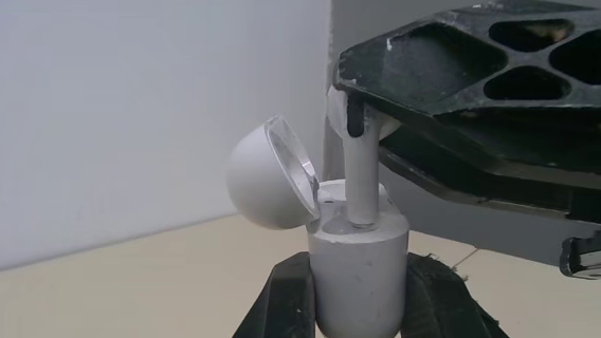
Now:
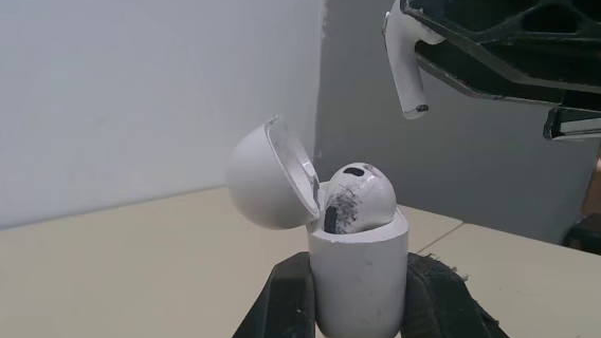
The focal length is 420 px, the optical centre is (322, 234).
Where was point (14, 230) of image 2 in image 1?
[25, 268]
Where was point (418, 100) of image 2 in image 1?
moved
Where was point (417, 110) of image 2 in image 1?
moved
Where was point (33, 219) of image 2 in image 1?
[44, 255]
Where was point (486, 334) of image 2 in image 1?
on the gripper
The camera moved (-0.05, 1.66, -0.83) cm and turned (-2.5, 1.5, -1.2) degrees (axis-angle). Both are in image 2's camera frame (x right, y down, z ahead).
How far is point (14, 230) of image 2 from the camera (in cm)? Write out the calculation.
Same point in image 1: (25, 268)
Lens distortion: small
With the camera's turn undone = (25, 268) rotated by (2.5, -1.5, 1.2) degrees = (8, 244)
Parallax in y = 244 - 230 = 14 px
Pixels from centre = 244 - 234 = 10 px
Depth = (focal length * move down - pixels from centre * move ahead) / parallax = (420 * 1.66 - 10 * (-0.83)) / 14 = (697.2 - (-8.3)) / 14 = 705.5 / 14 = 50.4 cm
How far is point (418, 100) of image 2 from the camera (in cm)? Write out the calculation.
Same point in image 1: it moved, so can't triangulate
Estimated depth: about 9.4 cm
